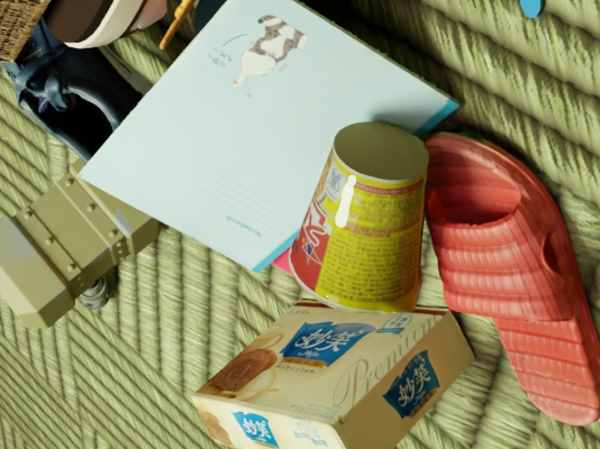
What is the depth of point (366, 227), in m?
0.692
